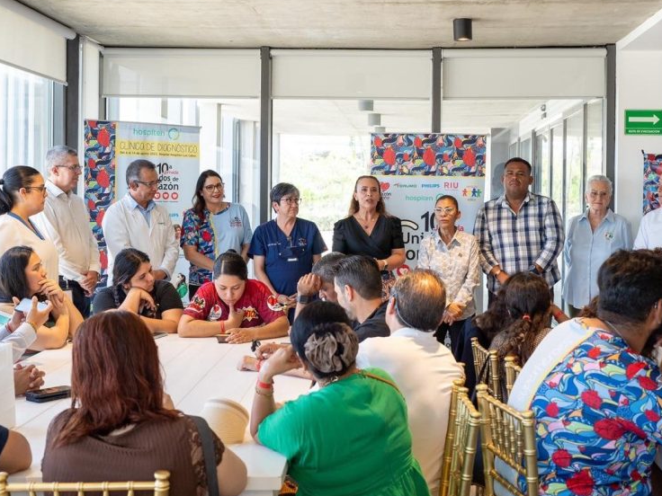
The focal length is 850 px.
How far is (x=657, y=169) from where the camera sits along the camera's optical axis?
7.21 meters

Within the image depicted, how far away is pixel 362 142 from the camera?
8138 mm

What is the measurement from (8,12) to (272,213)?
2.84m

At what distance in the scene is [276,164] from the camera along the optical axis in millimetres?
8092

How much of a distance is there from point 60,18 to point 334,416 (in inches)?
225

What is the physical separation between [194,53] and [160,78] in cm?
40

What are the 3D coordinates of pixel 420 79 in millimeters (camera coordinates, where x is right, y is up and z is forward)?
(833, 1569, 7847)

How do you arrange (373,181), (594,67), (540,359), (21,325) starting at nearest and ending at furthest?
(540,359) < (21,325) < (373,181) < (594,67)

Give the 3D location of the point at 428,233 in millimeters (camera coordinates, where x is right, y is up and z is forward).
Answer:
(741, 113, 6395)

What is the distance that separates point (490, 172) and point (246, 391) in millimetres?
5612

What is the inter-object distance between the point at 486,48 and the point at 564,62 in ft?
2.38

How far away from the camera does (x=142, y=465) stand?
1.90 metres

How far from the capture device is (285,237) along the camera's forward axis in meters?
6.05

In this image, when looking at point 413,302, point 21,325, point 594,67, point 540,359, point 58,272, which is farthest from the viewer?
point 594,67

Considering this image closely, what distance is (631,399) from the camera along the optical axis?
2177 mm

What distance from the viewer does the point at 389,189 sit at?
284 inches

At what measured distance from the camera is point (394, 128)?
800 cm

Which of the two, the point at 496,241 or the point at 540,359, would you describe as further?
the point at 496,241

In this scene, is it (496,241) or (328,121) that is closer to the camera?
(496,241)

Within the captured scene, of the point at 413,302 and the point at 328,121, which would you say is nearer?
the point at 413,302

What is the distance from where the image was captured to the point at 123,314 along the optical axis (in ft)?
6.62

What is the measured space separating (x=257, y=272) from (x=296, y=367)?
3562 millimetres

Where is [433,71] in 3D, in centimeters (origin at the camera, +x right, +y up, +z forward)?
(94, 163, 779)
